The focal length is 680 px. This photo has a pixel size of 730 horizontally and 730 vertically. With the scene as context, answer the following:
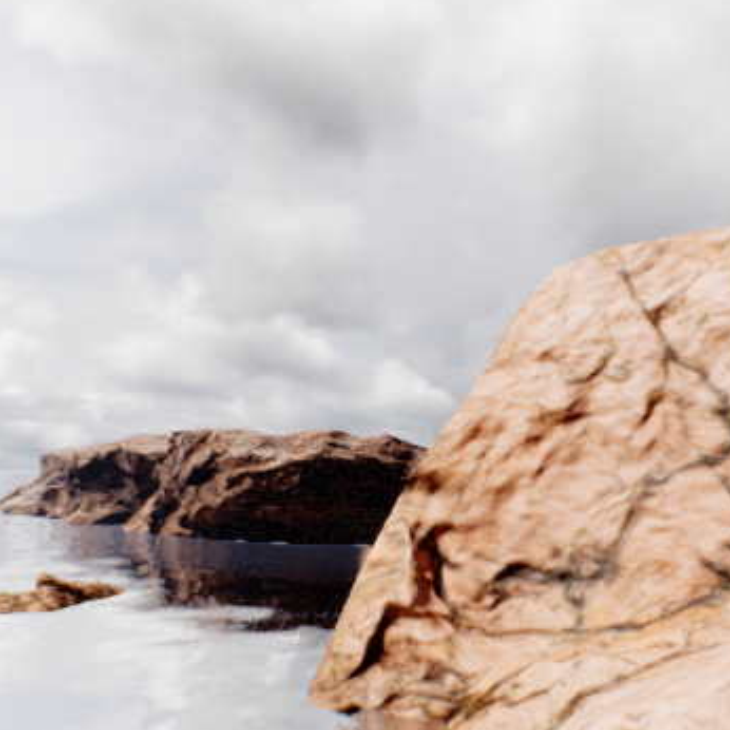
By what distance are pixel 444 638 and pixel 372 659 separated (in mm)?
3758

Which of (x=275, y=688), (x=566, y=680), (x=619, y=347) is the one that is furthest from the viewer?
(x=619, y=347)

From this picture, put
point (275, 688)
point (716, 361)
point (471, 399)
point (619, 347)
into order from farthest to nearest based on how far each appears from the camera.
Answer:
1. point (471, 399)
2. point (619, 347)
3. point (716, 361)
4. point (275, 688)

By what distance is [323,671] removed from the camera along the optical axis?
32127 millimetres

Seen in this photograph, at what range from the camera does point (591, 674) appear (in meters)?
24.3

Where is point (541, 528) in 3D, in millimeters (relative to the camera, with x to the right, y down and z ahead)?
(10480, 9740, 38268)

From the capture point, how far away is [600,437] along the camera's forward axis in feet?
130

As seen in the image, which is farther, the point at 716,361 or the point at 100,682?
the point at 716,361

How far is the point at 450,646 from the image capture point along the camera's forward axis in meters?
31.9

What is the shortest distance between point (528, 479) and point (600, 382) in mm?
7841

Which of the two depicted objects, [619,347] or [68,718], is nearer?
[68,718]

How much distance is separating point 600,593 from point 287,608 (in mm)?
25933

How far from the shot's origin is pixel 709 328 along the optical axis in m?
39.1

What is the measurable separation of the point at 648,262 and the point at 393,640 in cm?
3069

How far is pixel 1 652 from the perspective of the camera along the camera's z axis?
38.7 metres

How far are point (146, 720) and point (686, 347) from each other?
35077mm

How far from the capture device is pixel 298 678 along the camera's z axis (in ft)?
113

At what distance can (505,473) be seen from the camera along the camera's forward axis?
4109 cm

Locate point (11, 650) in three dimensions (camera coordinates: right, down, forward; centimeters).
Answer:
(-2010, 1661, 3913)

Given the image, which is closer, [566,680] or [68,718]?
[566,680]

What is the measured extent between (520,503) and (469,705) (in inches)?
547

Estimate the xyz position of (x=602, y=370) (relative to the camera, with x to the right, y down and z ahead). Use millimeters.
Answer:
(15293, 490, 42125)

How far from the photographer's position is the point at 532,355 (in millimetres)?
45513
